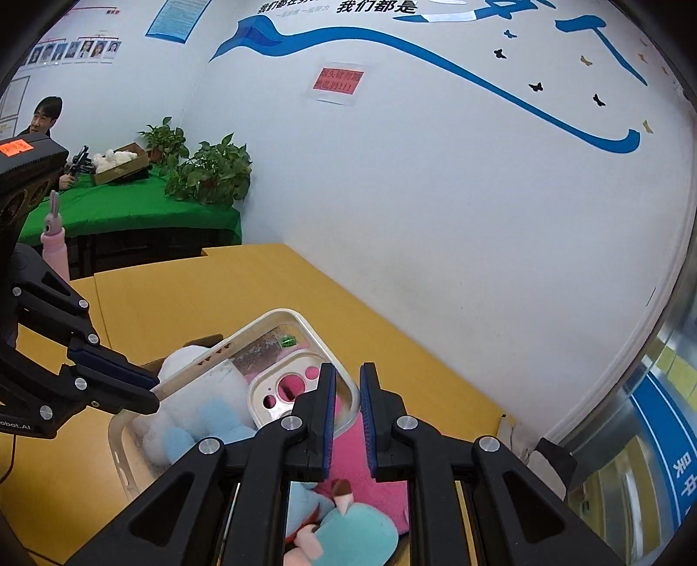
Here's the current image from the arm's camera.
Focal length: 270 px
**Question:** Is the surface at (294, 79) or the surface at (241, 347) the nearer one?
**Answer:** surface at (241, 347)

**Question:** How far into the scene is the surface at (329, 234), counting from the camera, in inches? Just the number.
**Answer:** 38.9

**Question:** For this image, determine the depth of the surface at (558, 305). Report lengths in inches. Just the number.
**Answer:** 23.7

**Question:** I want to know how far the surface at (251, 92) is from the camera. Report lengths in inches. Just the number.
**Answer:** 42.6

